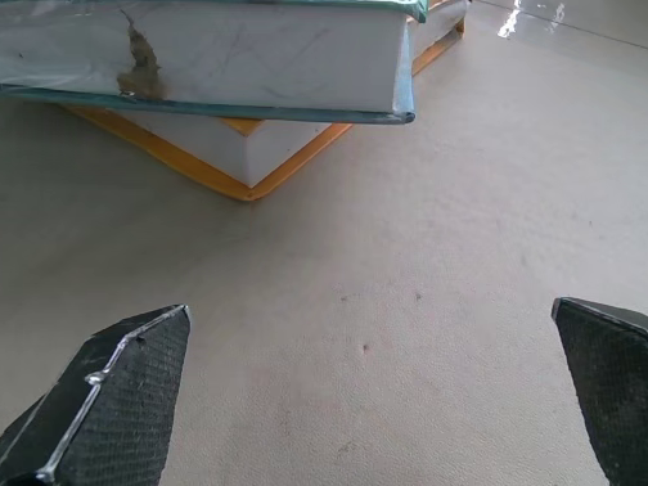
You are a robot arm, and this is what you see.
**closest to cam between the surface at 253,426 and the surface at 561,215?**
the surface at 253,426

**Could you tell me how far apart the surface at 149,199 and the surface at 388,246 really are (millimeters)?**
about 82 millimeters

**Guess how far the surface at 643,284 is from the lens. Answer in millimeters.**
about 150 millimeters

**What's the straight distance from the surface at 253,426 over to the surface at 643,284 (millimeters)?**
about 121 millimeters

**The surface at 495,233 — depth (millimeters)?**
about 165 millimeters

